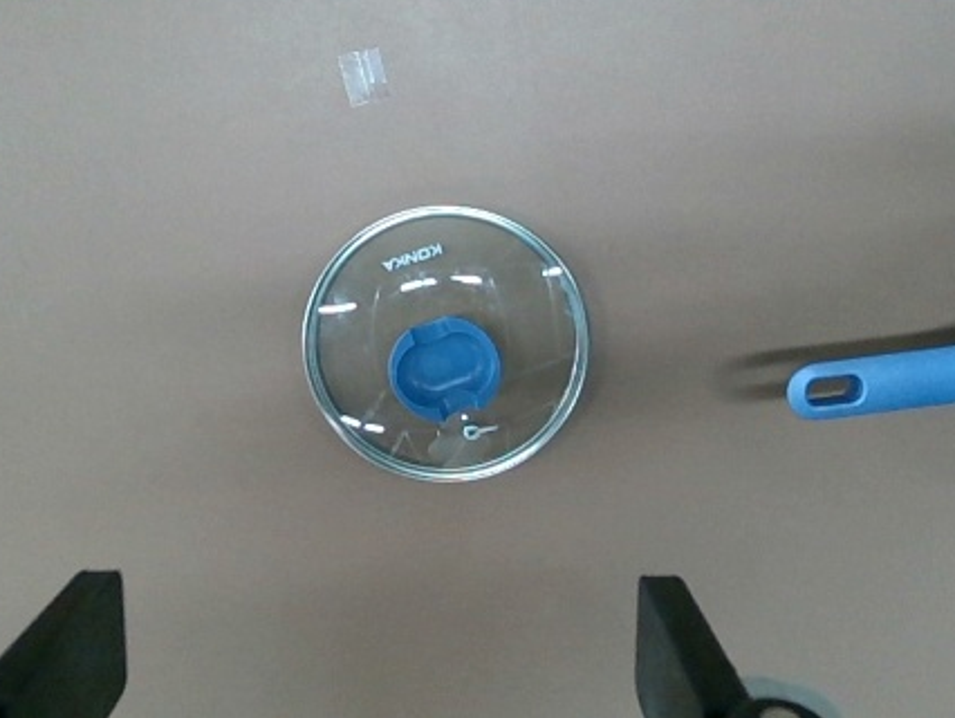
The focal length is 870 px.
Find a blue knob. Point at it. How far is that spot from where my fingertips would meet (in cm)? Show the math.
Where the fingertips would meet: at (385, 592), depth ≈ 16.4 cm
Blue knob: at (444, 364), depth ≈ 47.7 cm
Ahead = object depth - fingertip depth = 47.7 - 16.4 = 31.3 cm
Right of the fingertips ≈ 1.3 cm
Down from the fingertips ≈ -0.7 cm
Straight-line distance = √(ahead² + right² + down²) = √(31.3² + 1.3² + (-0.7)²) = 31.3 cm
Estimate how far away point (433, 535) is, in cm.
54.8
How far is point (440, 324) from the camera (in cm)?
47.2
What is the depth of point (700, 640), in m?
0.125
